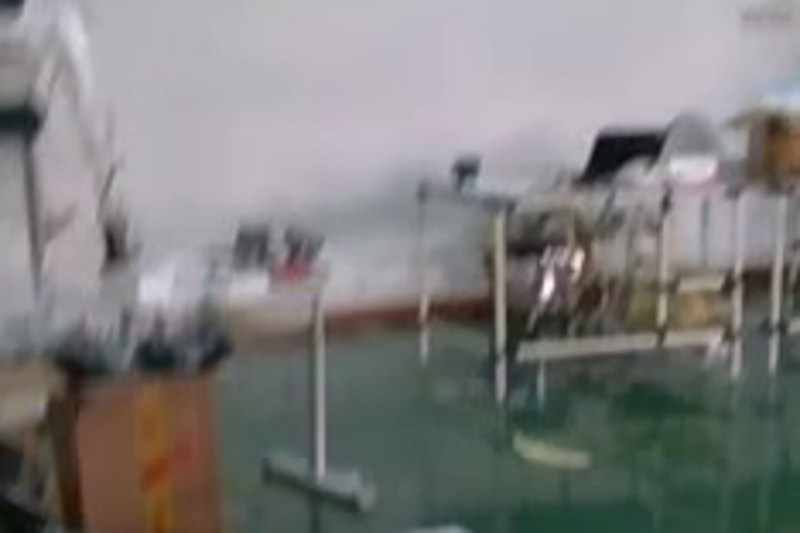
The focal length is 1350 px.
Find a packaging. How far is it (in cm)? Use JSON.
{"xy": [135, 435], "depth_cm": 206.2}
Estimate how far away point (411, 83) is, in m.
5.099
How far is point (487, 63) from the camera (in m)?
5.191
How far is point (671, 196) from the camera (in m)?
4.474
